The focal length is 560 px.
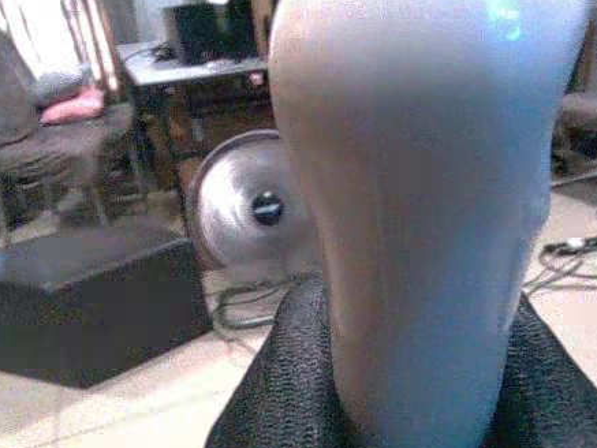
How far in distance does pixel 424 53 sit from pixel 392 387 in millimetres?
34

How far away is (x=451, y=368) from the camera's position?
0.179 feet

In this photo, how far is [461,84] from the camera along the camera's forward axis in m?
0.057

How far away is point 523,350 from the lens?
0.066 meters

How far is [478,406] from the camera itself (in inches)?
2.28

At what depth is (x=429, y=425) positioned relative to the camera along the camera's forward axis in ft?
0.189

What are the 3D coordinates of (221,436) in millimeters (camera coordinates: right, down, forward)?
(-9, 25, 64)

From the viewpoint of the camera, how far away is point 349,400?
0.196 ft

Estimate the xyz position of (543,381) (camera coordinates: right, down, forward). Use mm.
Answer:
(29, 18, 62)

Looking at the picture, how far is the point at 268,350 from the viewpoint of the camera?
0.073 m

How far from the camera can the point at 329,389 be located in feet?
0.202

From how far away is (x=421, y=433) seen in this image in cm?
5.8

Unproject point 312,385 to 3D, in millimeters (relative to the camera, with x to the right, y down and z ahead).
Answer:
(2, 18, 62)
